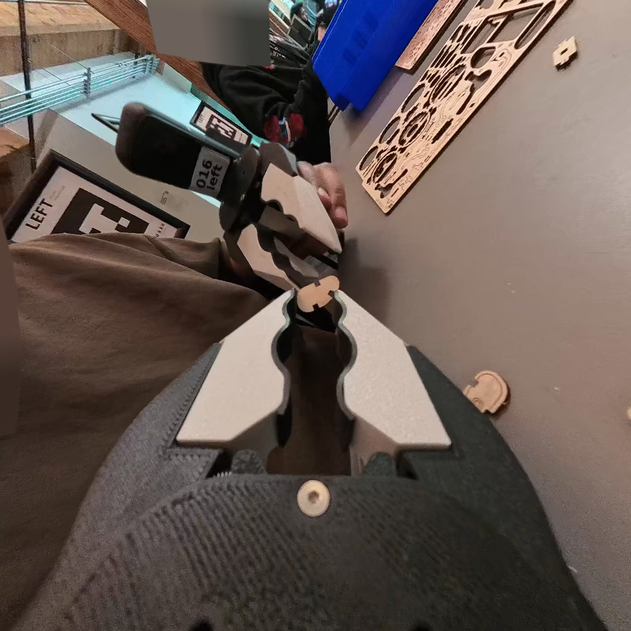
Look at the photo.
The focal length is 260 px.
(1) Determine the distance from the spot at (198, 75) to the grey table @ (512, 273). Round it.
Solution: Just about 2.0 meters.
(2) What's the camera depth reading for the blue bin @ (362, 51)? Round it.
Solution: About 0.4 meters.
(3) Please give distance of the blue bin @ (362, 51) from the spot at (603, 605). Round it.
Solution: Around 0.6 meters.
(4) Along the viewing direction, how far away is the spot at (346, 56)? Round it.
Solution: About 0.4 meters.
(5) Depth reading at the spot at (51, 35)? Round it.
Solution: About 3.0 meters from the camera.
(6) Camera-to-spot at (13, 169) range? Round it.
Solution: Somewhere near 3.1 meters.
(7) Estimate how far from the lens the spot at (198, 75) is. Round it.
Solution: Roughly 1.4 meters.
